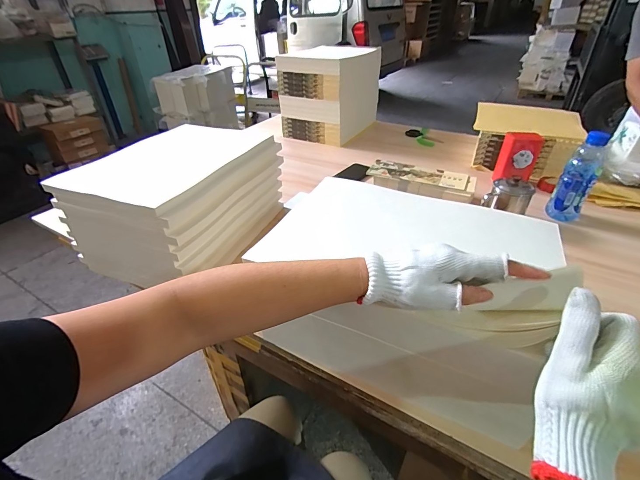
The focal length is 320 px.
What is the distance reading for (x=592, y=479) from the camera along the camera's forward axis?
223 mm

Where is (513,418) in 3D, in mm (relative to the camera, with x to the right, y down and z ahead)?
(216, 199, 362)

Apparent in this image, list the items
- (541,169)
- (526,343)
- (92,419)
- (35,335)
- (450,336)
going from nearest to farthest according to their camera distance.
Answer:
1. (35,335)
2. (526,343)
3. (450,336)
4. (541,169)
5. (92,419)

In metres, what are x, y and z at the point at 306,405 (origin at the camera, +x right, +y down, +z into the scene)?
(-0.053, 0.641, 1.257)

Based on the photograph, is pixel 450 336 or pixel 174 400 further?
pixel 174 400

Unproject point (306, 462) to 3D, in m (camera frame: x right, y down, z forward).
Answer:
(-0.022, 0.374, 0.547)

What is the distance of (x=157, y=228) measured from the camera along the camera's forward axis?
511 mm

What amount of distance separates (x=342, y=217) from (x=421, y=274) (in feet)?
0.896

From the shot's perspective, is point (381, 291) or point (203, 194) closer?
point (381, 291)

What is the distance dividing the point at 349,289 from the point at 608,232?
77.9 centimetres

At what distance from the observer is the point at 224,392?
981mm

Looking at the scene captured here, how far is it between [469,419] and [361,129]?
1167 mm

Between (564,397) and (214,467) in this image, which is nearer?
(564,397)

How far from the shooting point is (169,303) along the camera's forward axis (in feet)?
1.026

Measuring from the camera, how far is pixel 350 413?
119.9 centimetres

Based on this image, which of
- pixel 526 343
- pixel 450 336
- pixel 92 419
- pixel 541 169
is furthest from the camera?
pixel 92 419

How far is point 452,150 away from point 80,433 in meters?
1.685

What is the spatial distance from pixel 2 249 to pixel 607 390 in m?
2.791

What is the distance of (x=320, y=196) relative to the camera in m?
0.568

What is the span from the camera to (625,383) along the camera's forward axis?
0.784 feet

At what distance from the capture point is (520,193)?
74.2 centimetres

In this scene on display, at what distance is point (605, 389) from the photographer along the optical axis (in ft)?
0.775

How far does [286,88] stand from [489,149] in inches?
28.51
